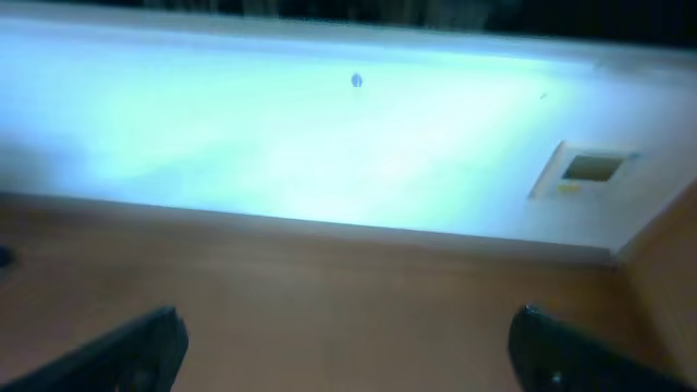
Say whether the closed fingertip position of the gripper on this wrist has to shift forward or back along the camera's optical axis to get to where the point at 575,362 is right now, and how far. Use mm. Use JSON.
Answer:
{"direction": "back", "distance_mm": 26}

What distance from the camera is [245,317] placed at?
0.610 meters

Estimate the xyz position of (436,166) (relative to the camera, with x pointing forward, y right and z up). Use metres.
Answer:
(0.634, 0.163, 0.051)

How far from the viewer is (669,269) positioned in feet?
2.052

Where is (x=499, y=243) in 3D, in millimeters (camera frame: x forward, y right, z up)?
(755, 330, -104)

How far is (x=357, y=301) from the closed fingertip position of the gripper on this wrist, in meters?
0.570

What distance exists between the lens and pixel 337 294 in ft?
2.134

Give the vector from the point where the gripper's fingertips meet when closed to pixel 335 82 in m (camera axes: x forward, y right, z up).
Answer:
(0.441, -0.014, 0.205)

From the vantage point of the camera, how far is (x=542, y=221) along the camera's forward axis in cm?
70.9

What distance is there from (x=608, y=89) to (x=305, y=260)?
0.572 meters

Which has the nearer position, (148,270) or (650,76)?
(650,76)

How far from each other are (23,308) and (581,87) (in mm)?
966

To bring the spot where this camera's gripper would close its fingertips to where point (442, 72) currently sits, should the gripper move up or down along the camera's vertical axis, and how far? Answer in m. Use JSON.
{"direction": "up", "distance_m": 0.212}

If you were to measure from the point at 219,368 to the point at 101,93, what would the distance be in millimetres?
489

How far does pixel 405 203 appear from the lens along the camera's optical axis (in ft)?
2.312

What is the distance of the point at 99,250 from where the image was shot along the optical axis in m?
0.691

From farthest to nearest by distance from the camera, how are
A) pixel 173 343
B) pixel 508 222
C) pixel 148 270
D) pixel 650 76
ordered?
pixel 508 222, pixel 148 270, pixel 650 76, pixel 173 343

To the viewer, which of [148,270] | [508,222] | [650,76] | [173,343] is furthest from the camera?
[508,222]

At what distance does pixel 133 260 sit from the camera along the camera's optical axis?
678mm

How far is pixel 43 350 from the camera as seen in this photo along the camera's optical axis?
55.6cm

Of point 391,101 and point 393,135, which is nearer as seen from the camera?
point 391,101

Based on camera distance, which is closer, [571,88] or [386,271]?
[571,88]

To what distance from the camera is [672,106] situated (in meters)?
0.516

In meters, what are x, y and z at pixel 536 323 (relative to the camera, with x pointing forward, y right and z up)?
(0.082, 0.045, -0.030)

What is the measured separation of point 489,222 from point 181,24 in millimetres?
649

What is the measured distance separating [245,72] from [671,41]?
24.03 inches

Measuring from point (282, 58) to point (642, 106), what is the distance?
0.537m
